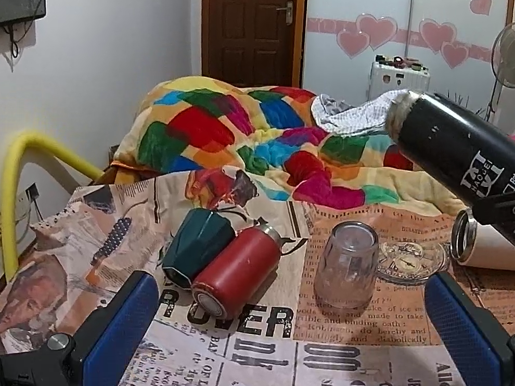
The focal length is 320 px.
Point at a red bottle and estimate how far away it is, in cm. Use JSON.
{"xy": [226, 285], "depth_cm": 31.5}
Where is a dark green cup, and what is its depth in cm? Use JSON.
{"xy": [205, 232], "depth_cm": 37.0}
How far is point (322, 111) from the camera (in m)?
1.138
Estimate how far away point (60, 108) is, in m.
1.169
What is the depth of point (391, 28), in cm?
194.1
